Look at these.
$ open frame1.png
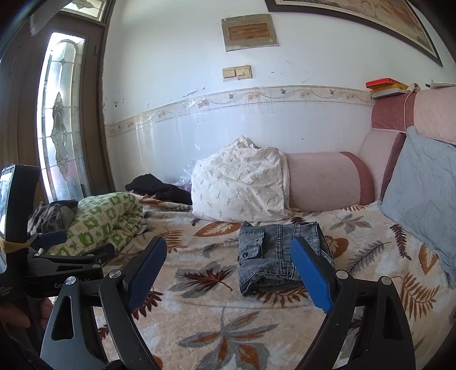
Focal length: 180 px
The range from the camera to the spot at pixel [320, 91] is 76.8 cm.
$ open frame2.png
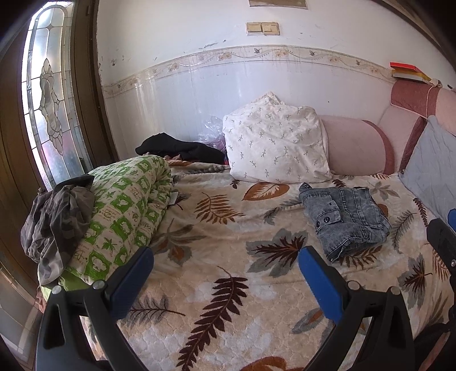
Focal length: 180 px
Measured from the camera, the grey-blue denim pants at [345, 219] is 31.9 cm away.
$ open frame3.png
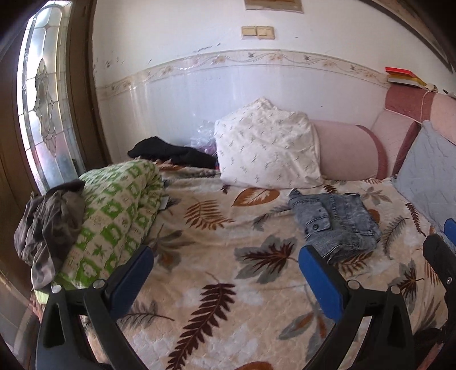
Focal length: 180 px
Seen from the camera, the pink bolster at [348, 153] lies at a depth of 59.9 cm.
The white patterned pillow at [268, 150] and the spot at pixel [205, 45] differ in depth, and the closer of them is the white patterned pillow at [268, 150].
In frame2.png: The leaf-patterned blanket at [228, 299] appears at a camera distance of 26.5 cm.
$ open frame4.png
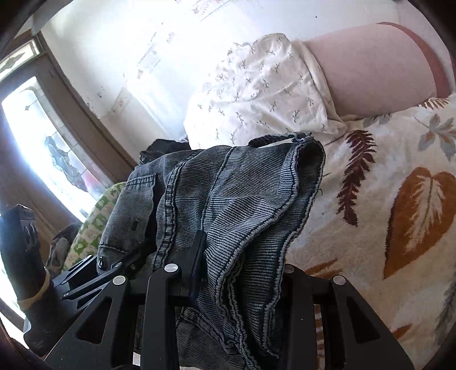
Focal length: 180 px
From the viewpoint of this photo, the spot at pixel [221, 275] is 7.5 cm away.
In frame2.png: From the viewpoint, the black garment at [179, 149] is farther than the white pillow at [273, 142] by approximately 14.5 cm.
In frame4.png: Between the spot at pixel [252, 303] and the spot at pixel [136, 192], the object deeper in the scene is the spot at pixel [136, 192].
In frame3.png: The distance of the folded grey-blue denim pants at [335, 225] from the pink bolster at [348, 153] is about 45.8 cm.
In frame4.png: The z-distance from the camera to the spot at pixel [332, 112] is 28.4 cm.
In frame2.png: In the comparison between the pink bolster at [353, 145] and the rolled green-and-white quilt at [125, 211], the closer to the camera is the rolled green-and-white quilt.
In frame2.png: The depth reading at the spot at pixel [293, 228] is 40.3 cm.
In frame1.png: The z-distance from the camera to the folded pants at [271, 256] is 35.3 cm.
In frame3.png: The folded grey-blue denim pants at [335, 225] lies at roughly 33.3 cm from the camera.
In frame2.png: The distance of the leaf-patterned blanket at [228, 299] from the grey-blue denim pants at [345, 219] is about 29.7 cm.
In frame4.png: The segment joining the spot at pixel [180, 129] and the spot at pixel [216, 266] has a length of 95.1 cm.
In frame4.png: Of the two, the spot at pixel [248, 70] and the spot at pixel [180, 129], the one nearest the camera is the spot at pixel [248, 70].
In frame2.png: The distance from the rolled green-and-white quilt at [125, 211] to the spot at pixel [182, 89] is 82.3 cm.
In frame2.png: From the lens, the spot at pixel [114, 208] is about 27.7 cm away.
